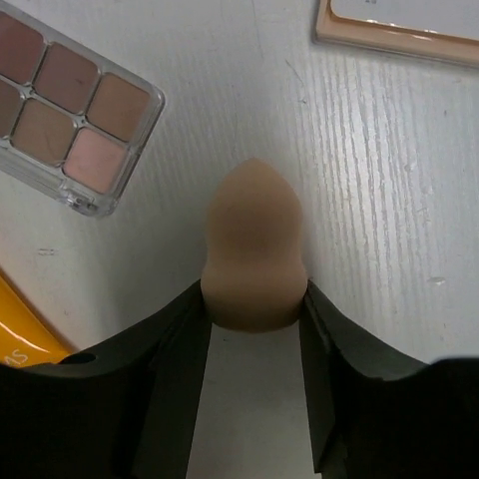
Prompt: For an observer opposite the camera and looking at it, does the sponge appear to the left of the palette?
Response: yes

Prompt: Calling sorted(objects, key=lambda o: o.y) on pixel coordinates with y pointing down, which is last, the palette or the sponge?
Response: the sponge

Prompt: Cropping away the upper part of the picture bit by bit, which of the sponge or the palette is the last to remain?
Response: the sponge

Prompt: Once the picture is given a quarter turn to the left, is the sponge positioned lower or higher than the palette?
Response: higher

